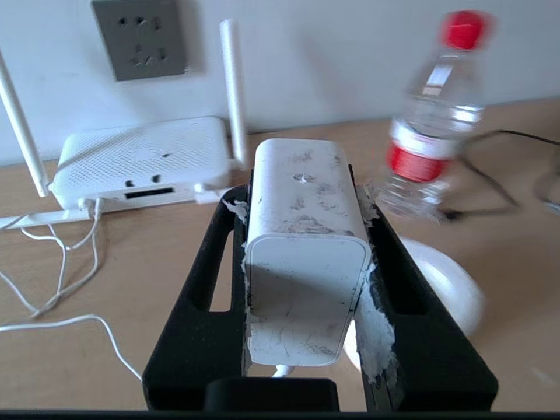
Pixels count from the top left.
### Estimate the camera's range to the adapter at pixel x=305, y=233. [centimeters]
about 8.5 cm

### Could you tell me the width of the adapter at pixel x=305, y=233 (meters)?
about 0.029 m

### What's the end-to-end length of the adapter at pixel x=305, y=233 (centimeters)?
about 6.8 cm

